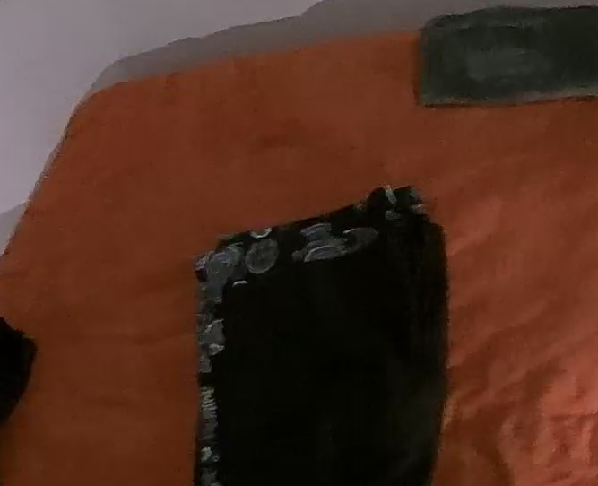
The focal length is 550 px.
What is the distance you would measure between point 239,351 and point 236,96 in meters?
0.561

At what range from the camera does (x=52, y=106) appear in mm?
1077

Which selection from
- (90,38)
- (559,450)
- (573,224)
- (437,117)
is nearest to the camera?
(559,450)

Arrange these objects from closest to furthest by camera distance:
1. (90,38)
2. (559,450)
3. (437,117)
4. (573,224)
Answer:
(559,450)
(573,224)
(437,117)
(90,38)

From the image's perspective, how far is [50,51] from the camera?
1.054m

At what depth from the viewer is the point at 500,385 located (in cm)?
53.8

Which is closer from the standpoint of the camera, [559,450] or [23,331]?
[559,450]

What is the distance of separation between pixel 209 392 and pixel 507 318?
0.361 meters

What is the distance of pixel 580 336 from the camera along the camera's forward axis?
53.5 centimetres

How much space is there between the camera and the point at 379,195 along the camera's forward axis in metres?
0.729

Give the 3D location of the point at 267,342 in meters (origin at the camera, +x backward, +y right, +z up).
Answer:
(-0.645, -0.038, -0.118)

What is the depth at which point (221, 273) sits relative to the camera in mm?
746

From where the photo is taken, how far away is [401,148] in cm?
81.7

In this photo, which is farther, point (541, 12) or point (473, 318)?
point (541, 12)

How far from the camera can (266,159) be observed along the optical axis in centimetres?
90.0

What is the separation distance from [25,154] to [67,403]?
574 millimetres

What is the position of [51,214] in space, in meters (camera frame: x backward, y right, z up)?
(-1.025, -0.493, 0.079)

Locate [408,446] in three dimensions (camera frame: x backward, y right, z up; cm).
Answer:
(-50.0, 10.8, -19.6)

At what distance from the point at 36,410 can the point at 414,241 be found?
0.591m

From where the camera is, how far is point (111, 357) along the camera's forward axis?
29.12 inches

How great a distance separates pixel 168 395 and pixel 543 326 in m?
0.470

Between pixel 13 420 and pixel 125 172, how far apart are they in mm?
501

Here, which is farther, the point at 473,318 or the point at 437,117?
the point at 437,117
